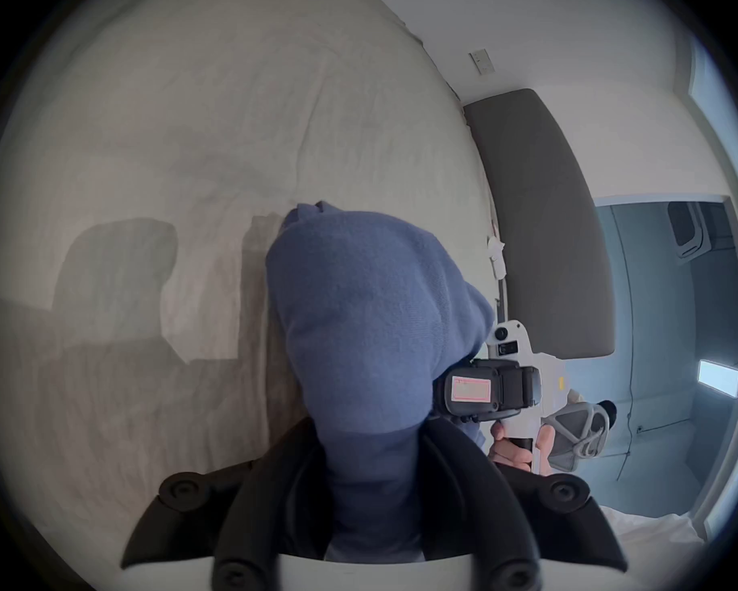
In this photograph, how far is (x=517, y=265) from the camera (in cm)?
87.1

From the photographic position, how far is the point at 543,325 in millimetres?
775

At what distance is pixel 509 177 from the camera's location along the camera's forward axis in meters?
0.90

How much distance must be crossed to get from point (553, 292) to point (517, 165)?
0.65m

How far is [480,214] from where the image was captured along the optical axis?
0.57 meters

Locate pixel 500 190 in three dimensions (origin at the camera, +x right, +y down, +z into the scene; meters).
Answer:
(0.641, -0.518, 0.927)

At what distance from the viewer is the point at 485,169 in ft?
3.21

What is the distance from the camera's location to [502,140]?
0.91 metres

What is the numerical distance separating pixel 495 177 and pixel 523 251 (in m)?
0.41

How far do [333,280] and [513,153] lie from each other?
1.31 m

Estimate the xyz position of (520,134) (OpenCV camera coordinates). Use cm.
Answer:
(79.7, -86.5, 84.1)

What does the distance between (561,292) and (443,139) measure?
0.80m

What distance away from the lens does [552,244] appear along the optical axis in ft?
2.51

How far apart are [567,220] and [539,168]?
0.30 m

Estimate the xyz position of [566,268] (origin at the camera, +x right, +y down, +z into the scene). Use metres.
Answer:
(0.824, -0.120, 0.721)

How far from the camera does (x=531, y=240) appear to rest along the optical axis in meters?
0.83

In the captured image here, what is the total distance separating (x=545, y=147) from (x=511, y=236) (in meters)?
0.55

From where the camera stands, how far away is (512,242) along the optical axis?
2.924 ft
